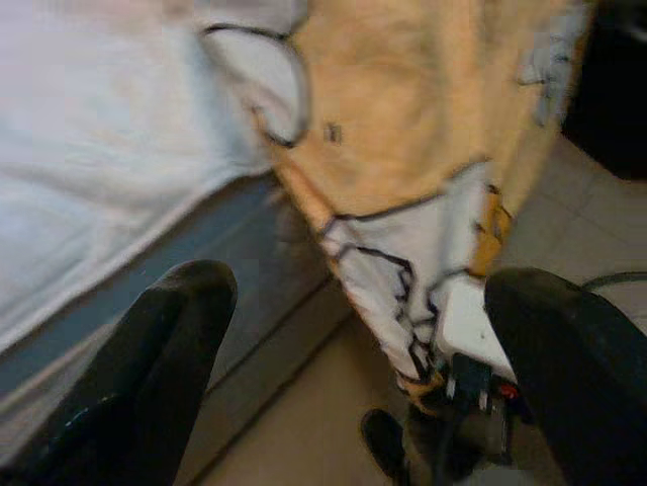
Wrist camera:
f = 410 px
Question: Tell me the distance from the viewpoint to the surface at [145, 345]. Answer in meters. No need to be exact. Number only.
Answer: 0.06

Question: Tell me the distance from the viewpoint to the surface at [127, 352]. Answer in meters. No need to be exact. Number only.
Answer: 0.06

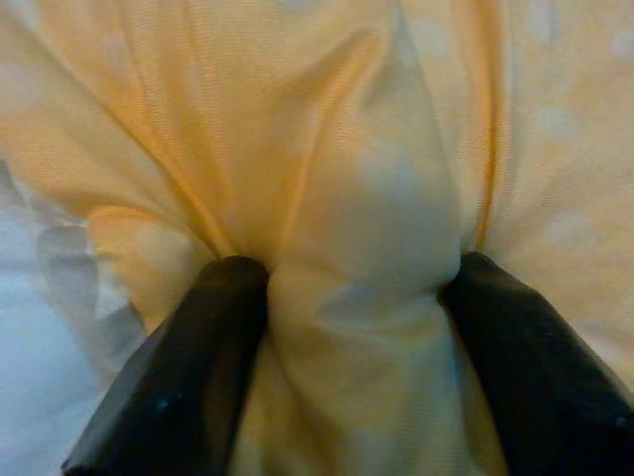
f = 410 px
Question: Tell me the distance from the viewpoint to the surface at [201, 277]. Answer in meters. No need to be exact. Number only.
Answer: 0.08

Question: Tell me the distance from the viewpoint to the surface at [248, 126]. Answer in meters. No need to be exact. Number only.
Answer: 0.08

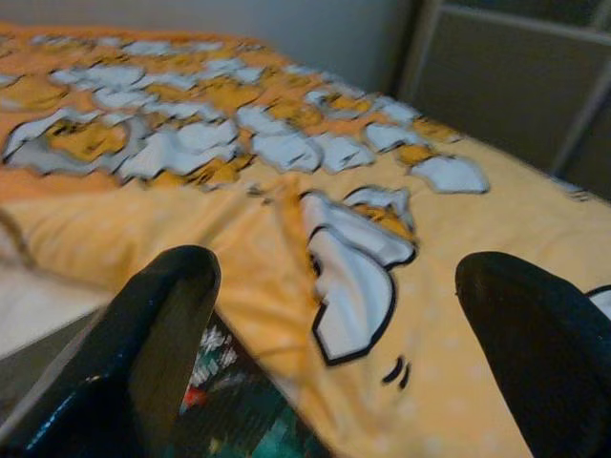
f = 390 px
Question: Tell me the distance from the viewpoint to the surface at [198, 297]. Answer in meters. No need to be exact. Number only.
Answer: 0.09

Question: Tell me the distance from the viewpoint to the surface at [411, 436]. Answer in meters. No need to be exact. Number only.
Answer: 0.23

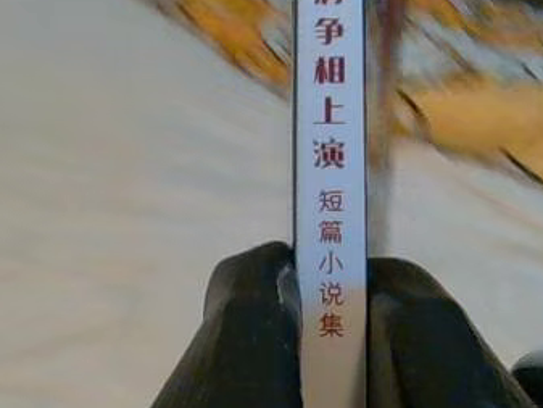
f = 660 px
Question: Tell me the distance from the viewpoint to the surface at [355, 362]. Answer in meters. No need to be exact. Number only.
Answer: 0.08

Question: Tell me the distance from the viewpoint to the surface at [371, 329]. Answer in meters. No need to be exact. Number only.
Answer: 0.08

